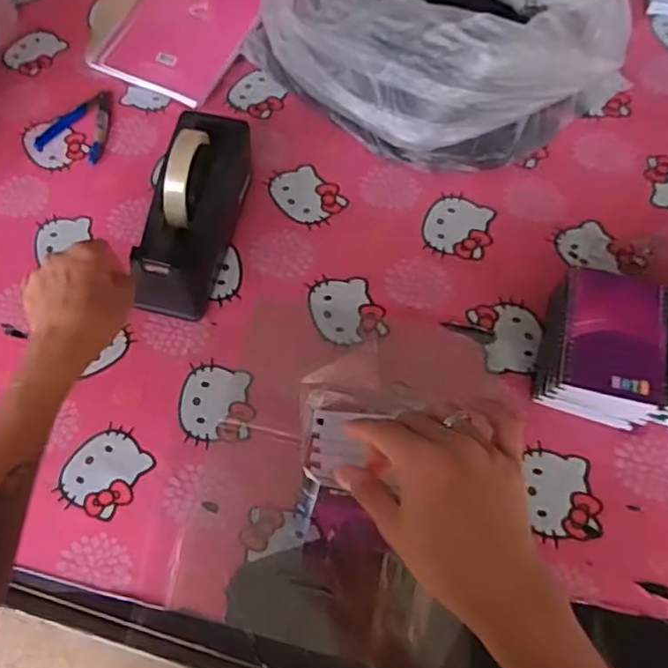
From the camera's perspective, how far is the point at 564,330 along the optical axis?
0.647 m

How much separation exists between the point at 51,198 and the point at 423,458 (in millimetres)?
584

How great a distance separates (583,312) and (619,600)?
257 mm

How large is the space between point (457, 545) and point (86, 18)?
88.8 cm

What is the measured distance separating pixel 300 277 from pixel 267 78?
0.305 m

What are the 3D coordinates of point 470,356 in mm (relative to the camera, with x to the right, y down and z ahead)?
(128, 26, 682)

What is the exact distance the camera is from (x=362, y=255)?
0.734 meters

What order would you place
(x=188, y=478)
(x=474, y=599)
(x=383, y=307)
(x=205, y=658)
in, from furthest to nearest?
1. (x=383, y=307)
2. (x=188, y=478)
3. (x=205, y=658)
4. (x=474, y=599)

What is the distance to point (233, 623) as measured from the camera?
1.764 ft

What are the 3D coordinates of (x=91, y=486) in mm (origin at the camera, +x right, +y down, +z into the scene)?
(-236, 147, 576)

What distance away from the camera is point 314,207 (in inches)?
29.93

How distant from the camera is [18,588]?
0.500 metres

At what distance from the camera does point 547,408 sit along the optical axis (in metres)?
0.655

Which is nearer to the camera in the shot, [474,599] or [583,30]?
[474,599]

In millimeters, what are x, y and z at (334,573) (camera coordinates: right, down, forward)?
(-6, 216, 572)

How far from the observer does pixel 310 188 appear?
0.773 metres

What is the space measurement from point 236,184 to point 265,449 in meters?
0.293

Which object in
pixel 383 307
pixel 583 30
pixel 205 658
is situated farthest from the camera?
pixel 583 30

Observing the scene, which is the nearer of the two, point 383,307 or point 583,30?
point 383,307

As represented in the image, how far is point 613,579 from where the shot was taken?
23.42 inches

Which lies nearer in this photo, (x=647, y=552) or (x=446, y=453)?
(x=446, y=453)

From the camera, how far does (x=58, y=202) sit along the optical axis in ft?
2.398

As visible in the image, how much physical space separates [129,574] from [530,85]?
2.054ft
